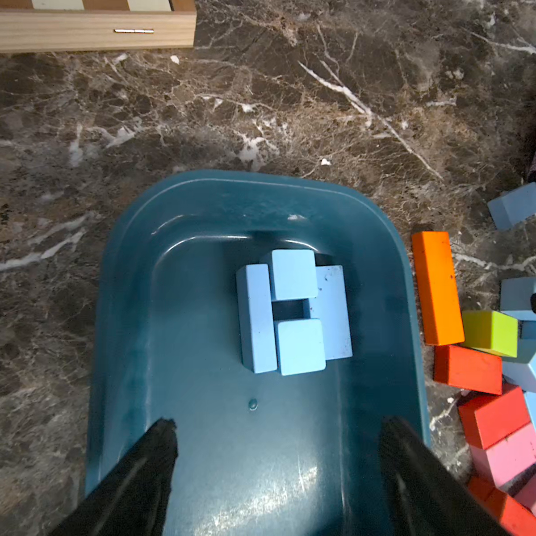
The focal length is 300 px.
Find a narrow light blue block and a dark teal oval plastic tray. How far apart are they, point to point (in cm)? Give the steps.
Narrow light blue block: at (252, 276), depth ≈ 18.4 cm
Dark teal oval plastic tray: at (276, 466), depth ≈ 19.7 cm
Offset across the image ≈ 11.8 cm
Depth offset = 19.7 - 18.4 = 1.3 cm
Total distance = sqrt(offset across the image^2 + depth offset^2) = sqrt(11.8^2 + 1.3^2) = 11.9 cm
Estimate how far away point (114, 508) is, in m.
0.062
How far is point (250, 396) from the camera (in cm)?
20.0
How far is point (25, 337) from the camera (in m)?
0.168
